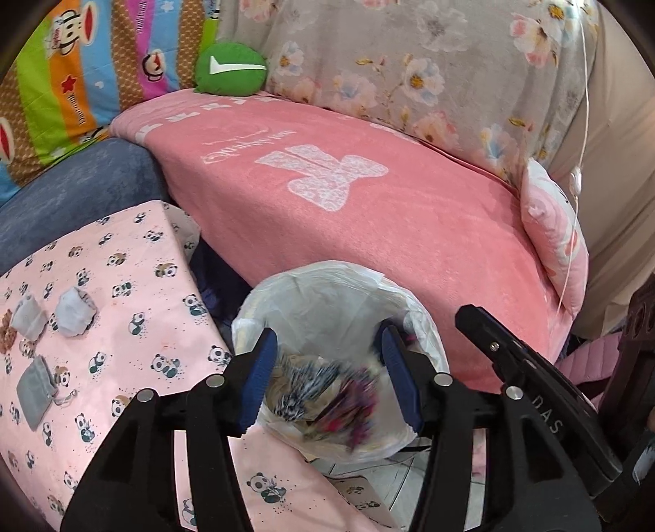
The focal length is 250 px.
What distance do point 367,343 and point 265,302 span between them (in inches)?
7.91

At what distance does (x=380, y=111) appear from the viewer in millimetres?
827

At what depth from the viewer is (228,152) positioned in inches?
18.90

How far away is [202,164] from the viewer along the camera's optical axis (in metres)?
0.452

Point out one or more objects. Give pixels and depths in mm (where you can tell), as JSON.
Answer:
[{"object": "panda-print table", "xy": [135, 286], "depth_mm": 275}, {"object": "pink blanket", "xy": [369, 204], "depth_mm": 446}, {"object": "green cushion", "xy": [229, 69], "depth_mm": 817}, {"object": "white plastic bag", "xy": [327, 274], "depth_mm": 356}, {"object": "floral cloth", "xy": [409, 61], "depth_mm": 623}, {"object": "pink pillow", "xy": [552, 241]}]

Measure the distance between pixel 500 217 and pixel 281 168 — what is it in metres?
0.554

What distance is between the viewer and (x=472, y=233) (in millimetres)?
462

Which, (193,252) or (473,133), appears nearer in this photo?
(193,252)

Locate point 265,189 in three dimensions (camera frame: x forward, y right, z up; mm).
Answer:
(413, -109, 132)

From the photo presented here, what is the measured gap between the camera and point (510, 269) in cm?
41.4

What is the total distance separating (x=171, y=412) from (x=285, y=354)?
0.384 meters

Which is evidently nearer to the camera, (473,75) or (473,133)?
(473,75)

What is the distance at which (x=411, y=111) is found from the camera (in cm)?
76.3

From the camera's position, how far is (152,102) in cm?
67.9

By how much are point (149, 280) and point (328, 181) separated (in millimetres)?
360

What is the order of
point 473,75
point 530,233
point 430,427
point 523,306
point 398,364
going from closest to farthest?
point 430,427 < point 398,364 < point 523,306 < point 530,233 < point 473,75

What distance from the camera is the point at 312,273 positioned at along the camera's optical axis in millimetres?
344

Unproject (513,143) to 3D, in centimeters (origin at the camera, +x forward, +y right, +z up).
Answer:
(62.2, 64.0, 42.3)
